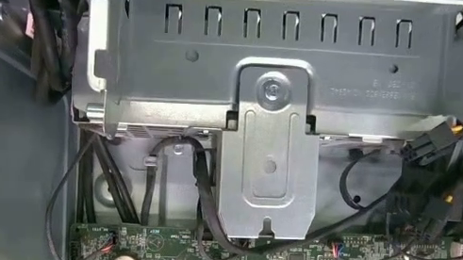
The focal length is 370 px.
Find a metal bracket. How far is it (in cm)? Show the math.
Position in the image: (269, 159)
Edges: (265, 234), (272, 61)
Apparent size = √((272 − 265)² + (234 − 61)²) = 173 px
Physical size ≈ 8.5 cm
Distance from the camera = focal length × physical size / apparent size = 370 × 8.5 / 173 = 18.2 cm
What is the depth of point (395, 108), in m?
0.19
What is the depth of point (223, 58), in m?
0.18
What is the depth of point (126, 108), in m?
0.18
